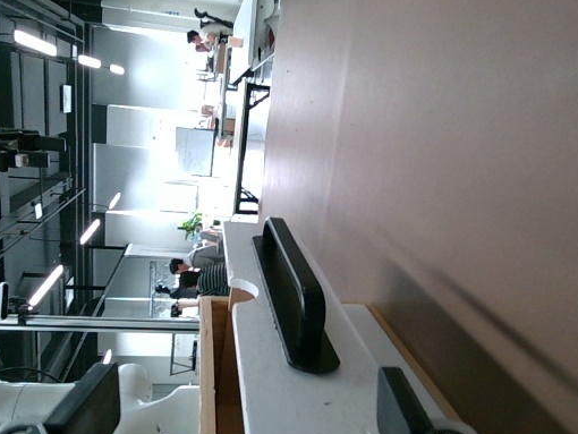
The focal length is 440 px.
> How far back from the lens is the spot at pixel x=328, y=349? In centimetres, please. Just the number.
24.7
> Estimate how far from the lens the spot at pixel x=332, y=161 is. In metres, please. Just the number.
0.736
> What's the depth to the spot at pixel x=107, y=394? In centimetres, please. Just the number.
14.0
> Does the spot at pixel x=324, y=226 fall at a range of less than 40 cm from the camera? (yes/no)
No
